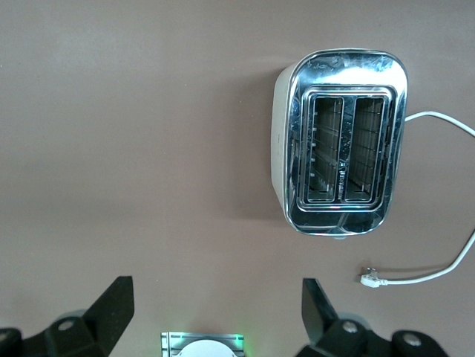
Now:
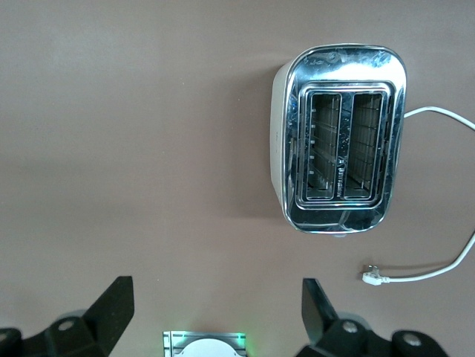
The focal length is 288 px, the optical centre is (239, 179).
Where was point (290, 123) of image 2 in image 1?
[293, 125]
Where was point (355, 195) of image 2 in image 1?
[356, 198]
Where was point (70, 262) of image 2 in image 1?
[69, 262]
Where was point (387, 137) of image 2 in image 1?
[388, 141]
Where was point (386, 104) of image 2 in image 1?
[387, 108]
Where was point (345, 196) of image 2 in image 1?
[346, 199]
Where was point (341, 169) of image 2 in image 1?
[342, 172]
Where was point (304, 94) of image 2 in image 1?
[307, 98]
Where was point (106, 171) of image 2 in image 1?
[107, 171]
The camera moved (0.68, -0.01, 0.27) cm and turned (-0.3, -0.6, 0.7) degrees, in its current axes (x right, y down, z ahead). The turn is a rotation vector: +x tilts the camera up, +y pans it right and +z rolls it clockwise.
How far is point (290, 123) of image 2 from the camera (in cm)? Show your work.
Same point in image 1: (293, 125)
Lens distortion: small
With the camera's turn undone = (293, 125) rotated by (0.3, 0.6, -0.7) degrees = (296, 123)
Shift in x = 296 − 290 = 6 px, too small to triangulate
Depth by eye ≈ 36.1 cm
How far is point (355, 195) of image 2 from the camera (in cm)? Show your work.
Same point in image 1: (356, 198)
Lens distortion: small
With the camera's turn undone = (356, 198) rotated by (0.3, 0.6, -0.7) degrees = (360, 195)
Shift in x = 360 − 355 = 5 px, too small to triangulate
Depth by eye ≈ 39.4 cm
